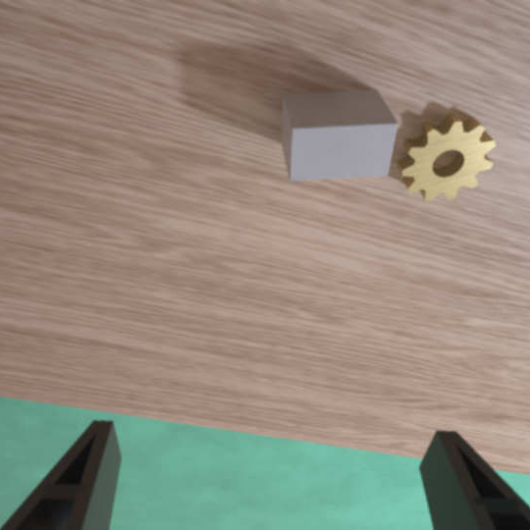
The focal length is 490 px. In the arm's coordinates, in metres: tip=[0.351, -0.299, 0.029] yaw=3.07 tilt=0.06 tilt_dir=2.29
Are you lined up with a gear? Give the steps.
Gear: at (441, 142)
Going straight down, the gripper lands at: (246, 169)
Error right in the picture ≈ 0.077 m
Error up in the picture ≈ 0.017 m
Picture right, in the arm's axes = (cos(yaw), sin(yaw)) = (cos(3.07), sin(3.07)) = (-0.997, 0.072)
Picture up, in the arm's axes = (-sin(yaw), cos(yaw)) = (-0.072, -0.997)
Move = error right * picture right + error up * picture up = 0.077 * (-0.997, 0.072) + 0.017 * (-0.072, -0.997) = (-0.078, -0.011) m
Target = tip + move = (0.351, -0.299) + (-0.078, -0.011) = (0.273, -0.310) m
Length of the move = sqrt((-0.078)^2 + (-0.011)^2) = 0.079 m
Lined up (within 0.02 m)? 0.079 >= 0.02, so no
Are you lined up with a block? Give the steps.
Block: at (337, 134)
Going straight down, the gripper lands at: (246, 169)
Error right in the picture ≈ 0.029 m
Error up in the picture ≈ 0.030 m
Picture right, in the arm's axes = (cos(yaw), sin(yaw)) = (cos(3.07), sin(3.07)) = (-0.997, 0.072)
Picture up, in the arm's axes = (-sin(yaw), cos(yaw)) = (-0.072, -0.997)
Move = error right * picture right + error up * picture up = 0.029 * (-0.997, 0.072) + 0.030 * (-0.072, -0.997) = (-0.031, -0.028) m
Target = tip + move = (0.351, -0.299) + (-0.031, -0.028) = (0.320, -0.327) m
Length of the move = sqrt((-0.031)^2 + (-0.028)^2) = 0.042 m
Lined up (within 0.02 m)? 0.042 >= 0.02, so no
